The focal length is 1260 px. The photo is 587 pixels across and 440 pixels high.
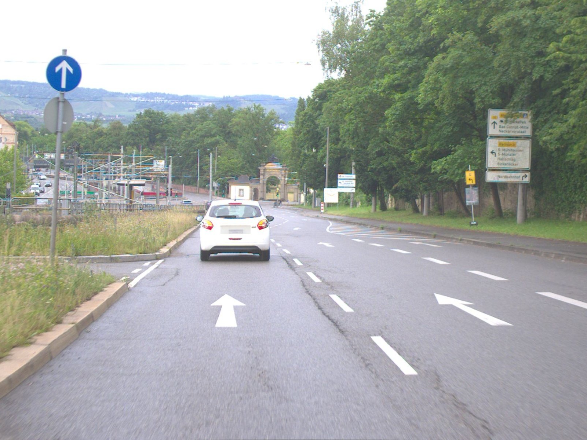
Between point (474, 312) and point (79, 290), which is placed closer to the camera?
point (79, 290)

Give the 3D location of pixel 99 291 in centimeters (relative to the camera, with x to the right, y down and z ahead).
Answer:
(-259, 94, 1675)

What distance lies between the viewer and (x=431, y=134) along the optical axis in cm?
7579

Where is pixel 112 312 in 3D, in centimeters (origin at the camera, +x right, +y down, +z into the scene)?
(-229, 116, 1589)

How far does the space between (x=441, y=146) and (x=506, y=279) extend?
156 ft

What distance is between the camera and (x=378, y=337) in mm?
13532

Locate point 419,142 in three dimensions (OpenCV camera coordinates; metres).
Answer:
(7.63, -4.70, 76.20)

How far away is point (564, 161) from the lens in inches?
2316

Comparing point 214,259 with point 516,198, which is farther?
point 516,198

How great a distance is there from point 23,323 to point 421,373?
3680mm

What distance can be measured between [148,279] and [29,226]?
6699mm

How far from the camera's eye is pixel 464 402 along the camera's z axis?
30.6 feet

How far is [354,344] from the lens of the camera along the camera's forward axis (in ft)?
42.8

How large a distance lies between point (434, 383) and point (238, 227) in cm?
1888

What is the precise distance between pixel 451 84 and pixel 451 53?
12.6 feet

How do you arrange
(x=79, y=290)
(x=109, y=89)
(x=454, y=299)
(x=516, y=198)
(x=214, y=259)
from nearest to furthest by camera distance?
(x=79, y=290)
(x=454, y=299)
(x=109, y=89)
(x=214, y=259)
(x=516, y=198)

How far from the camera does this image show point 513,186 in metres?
70.7

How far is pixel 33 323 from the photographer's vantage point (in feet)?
39.4

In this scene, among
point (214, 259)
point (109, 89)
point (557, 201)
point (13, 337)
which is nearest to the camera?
point (13, 337)

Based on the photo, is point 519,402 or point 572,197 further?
point 572,197

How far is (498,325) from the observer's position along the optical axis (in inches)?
575

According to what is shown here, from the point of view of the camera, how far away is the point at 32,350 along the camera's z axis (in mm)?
11243

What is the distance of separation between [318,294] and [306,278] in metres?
3.69
